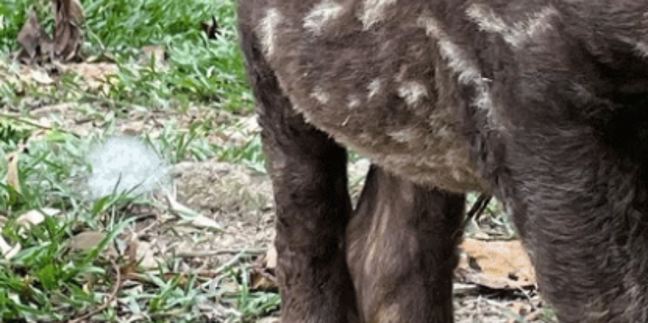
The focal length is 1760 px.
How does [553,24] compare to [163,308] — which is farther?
[163,308]

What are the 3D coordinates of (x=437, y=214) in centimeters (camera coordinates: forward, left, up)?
(353, -23, -11)

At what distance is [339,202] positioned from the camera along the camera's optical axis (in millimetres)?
3635

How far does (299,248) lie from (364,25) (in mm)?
707

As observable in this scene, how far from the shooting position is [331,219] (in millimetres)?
3604

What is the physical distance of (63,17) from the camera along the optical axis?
7342 mm

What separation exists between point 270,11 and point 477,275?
1520mm

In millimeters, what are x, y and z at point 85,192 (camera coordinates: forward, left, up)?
(5159, 701, -92)

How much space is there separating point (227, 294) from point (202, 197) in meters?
0.78

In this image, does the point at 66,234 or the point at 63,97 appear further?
the point at 63,97

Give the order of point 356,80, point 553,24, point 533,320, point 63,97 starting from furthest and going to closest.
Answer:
point 63,97
point 533,320
point 356,80
point 553,24

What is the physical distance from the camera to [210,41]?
7.52m

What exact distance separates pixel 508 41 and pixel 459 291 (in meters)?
2.14

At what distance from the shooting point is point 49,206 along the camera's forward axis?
16.6ft

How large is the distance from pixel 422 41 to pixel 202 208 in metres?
2.43

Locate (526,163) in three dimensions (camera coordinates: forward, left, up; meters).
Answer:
(2.49, -0.29, 0.00)

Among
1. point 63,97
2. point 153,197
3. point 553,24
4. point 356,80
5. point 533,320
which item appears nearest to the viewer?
point 553,24

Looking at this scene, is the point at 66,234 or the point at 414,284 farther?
the point at 66,234

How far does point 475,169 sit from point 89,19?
5.13 meters

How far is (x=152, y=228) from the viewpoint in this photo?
16.3 ft

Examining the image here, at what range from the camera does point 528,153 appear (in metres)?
2.48

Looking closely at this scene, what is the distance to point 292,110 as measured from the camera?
353cm

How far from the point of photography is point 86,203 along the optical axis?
503cm
